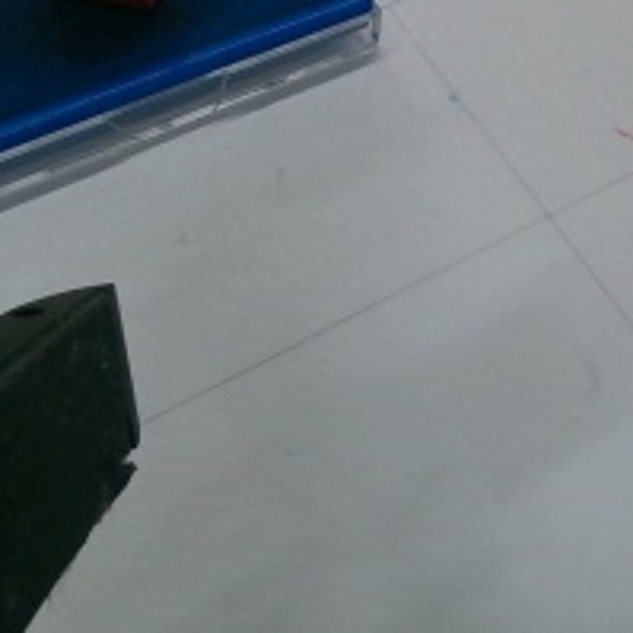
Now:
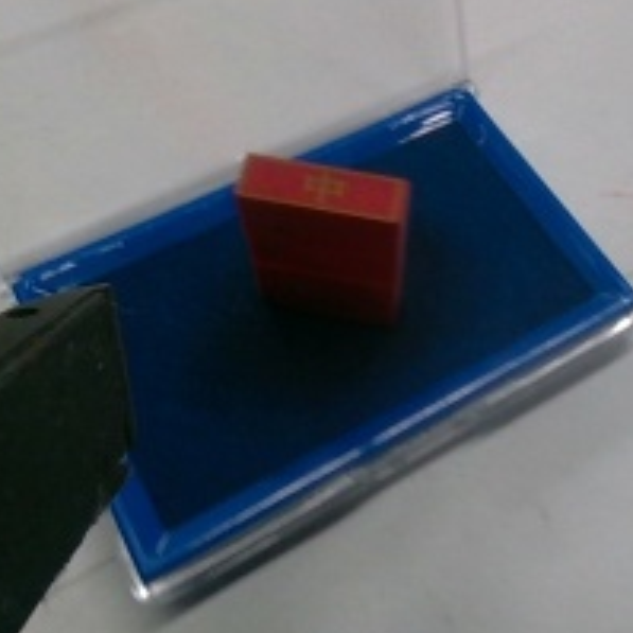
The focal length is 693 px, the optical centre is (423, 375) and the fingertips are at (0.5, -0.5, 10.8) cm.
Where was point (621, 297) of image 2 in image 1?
out of view
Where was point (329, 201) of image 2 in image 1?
out of view
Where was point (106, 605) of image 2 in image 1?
out of view
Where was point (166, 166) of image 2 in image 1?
out of view
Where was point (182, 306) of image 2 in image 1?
out of view
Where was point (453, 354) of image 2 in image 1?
[207, 33]
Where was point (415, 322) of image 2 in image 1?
[171, 9]
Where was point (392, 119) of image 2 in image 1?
out of view
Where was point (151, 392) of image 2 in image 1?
out of view
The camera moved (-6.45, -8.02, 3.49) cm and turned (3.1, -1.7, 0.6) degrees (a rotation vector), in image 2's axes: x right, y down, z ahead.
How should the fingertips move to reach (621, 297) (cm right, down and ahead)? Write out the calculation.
Match in image 1: out of view, so can't triangulate
Depth by eye ≈ 17.3 cm
Right of the camera = (x − centre x) × depth / focal length = (621 − 423) × 17.3 / 693 = 4.9 cm
Down from the camera = (y − centre y) × depth / focal length = (297 − 375) × 17.3 / 693 = -1.9 cm
Offset = (right, down, depth) − fingertips = (4.9, -1.9, 17.3) − (0.5, -0.5, 10.8) = (4.4, -1.4, 6.5) cm
Is that point where the fingertips would close? no
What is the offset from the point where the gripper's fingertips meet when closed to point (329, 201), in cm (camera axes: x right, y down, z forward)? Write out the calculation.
Match in image 1: out of view, so can't triangulate
Depth by eye ≈ 14.1 cm
Right of the camera = (x − centre x) × depth / focal length = (329 − 423) × 14.1 / 693 = -1.9 cm
Down from the camera = (y − centre y) × depth / focal length = (201 − 375) × 14.1 / 693 = -3.5 cm
Offset = (right, down, depth) − fingertips = (-1.9, -3.5, 14.1) − (0.5, -0.5, 10.8) = (-2.4, -3.0, 3.3) cm
Is that point where the fingertips would close? no
